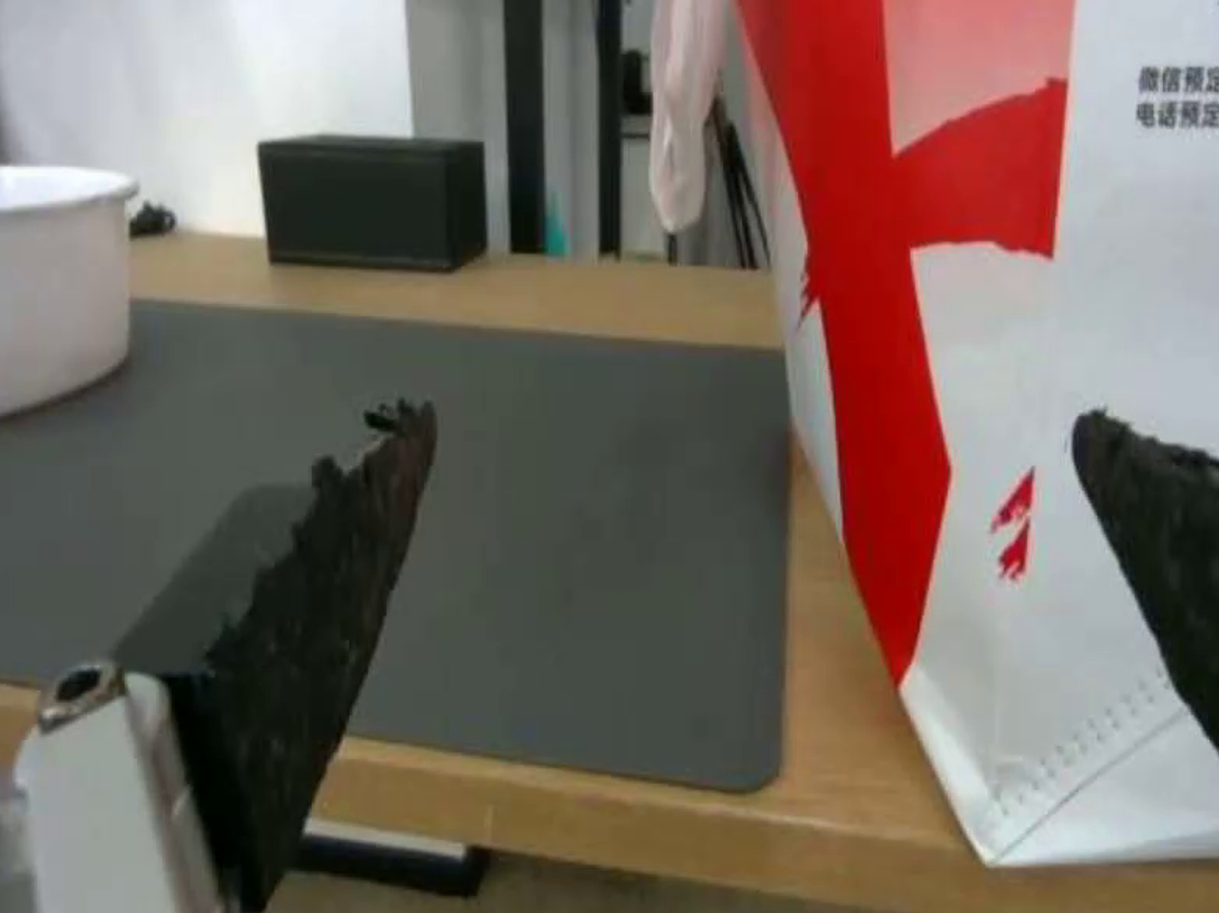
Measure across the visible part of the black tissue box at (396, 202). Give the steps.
Real size ≈ 23.0 cm
Endpoints: (262, 198), (485, 206)
Apparent size = √((485 − 262)² + (206 − 198)²) = 223 px
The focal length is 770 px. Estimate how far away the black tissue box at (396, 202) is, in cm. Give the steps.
Depth = focal length × real size ÷ apparent size = 770 × 23.0 ÷ 223 = 79.4 cm
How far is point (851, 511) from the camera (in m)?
0.253
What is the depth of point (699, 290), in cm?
77.3
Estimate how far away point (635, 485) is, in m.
0.433
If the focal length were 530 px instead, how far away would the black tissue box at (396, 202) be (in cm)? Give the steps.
Depth = focal length × real size ÷ apparent size = 530 × 23.0 ÷ 223 = 54.7 cm
